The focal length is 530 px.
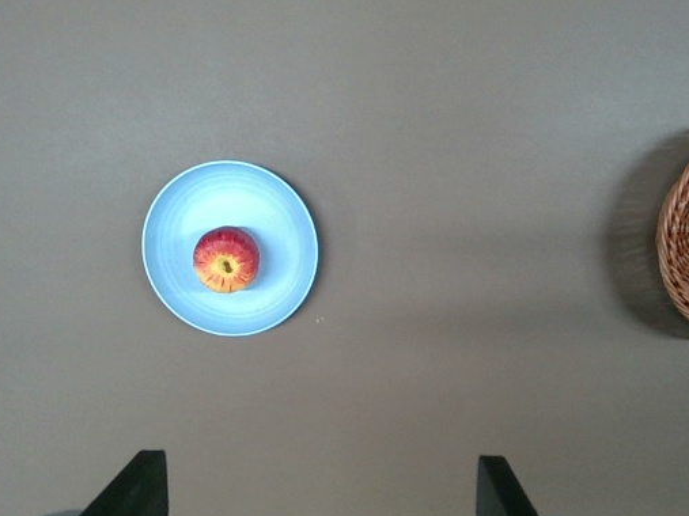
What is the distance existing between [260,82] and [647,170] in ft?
1.467

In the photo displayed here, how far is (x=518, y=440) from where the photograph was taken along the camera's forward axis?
645 millimetres

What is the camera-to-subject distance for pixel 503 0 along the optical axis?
57.4cm

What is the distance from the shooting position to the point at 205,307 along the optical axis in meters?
0.619

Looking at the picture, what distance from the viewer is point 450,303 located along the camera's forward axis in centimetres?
62.3

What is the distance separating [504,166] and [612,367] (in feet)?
0.920

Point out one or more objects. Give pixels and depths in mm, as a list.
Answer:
- blue plate (277, 249): 611 mm

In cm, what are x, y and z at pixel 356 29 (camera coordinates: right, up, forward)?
(1.3, 24.7, 58.2)

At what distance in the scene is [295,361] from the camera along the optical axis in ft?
2.095

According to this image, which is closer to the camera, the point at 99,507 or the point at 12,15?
the point at 99,507

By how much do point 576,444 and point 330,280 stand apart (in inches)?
14.73

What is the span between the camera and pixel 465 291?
62.0 cm

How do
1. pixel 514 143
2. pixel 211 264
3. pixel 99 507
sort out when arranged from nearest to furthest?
pixel 99 507, pixel 211 264, pixel 514 143

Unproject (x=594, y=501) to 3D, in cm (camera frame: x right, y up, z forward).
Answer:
(32.4, -31.6, 65.5)

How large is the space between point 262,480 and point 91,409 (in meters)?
0.233

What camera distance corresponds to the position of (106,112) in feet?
1.975

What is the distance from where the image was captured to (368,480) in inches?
25.94

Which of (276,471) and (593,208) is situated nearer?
(593,208)
